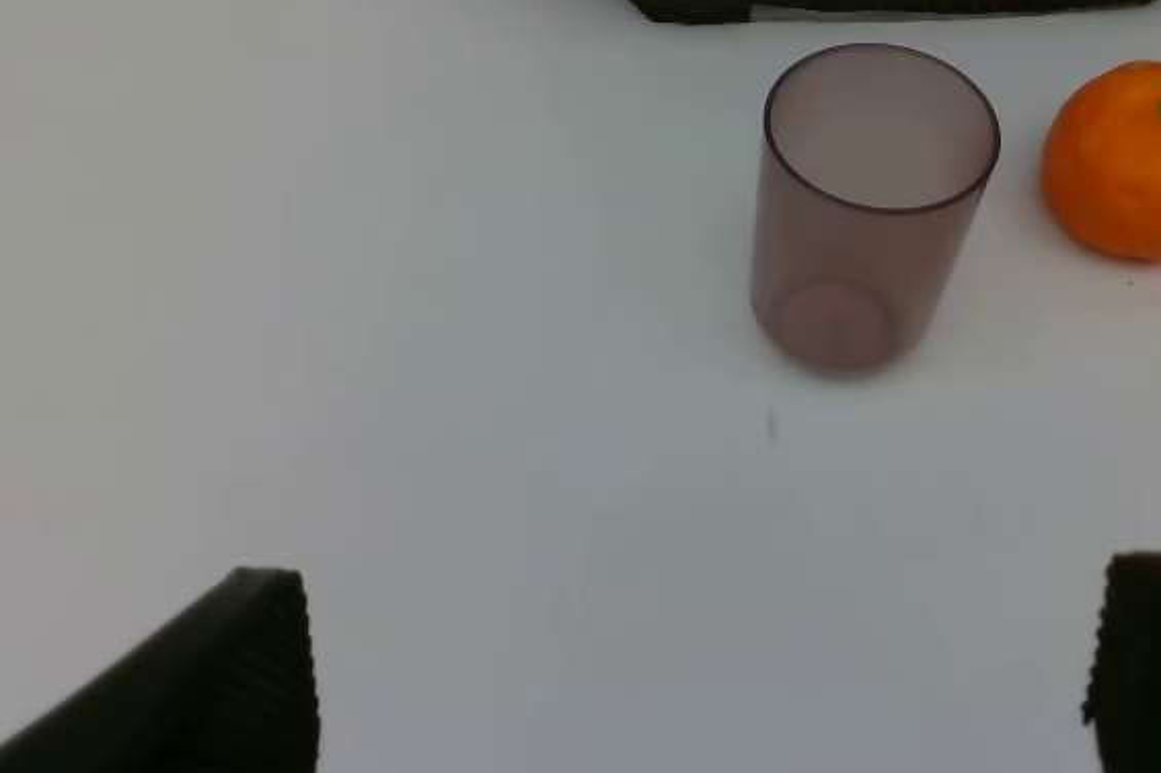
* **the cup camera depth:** 35.3 centimetres.
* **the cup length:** 11.0 centimetres.
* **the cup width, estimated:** 6.6 centimetres.
